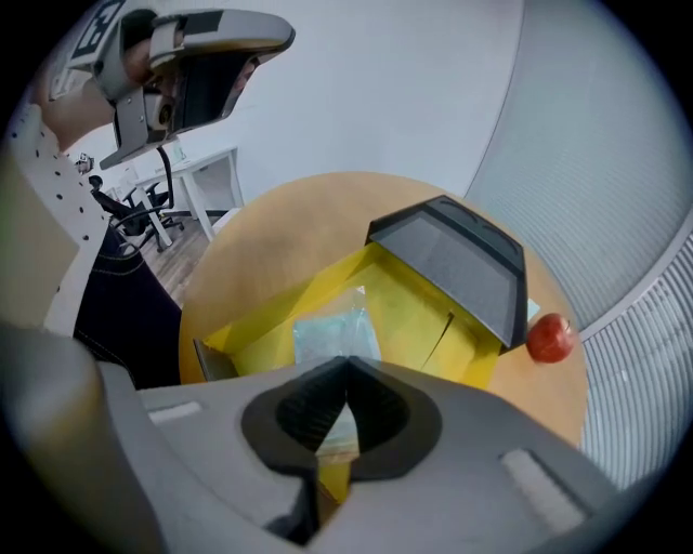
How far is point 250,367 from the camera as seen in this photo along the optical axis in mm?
141

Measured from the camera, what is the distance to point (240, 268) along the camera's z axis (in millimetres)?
219

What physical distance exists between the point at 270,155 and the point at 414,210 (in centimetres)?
155.1

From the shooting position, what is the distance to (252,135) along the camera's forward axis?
3.413 ft

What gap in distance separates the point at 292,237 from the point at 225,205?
6.226 feet

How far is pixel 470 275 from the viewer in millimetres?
199

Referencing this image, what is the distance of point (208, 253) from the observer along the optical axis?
0.228 meters

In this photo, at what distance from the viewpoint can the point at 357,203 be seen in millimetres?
395

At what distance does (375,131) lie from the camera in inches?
38.16

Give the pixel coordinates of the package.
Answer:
(334, 333)

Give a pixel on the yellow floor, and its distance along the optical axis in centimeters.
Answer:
(417, 315), 19.5 centimeters

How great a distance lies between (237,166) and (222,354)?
1.866 m

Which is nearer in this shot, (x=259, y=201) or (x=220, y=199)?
(x=259, y=201)

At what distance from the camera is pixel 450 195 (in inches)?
23.83

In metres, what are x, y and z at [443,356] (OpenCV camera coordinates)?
(0.116, 0.098, 0.169)

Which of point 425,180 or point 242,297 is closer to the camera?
point 242,297

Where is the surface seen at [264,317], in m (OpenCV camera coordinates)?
(-0.083, 0.042, 0.152)

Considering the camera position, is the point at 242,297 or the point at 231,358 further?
the point at 242,297

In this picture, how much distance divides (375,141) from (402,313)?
1.350 m
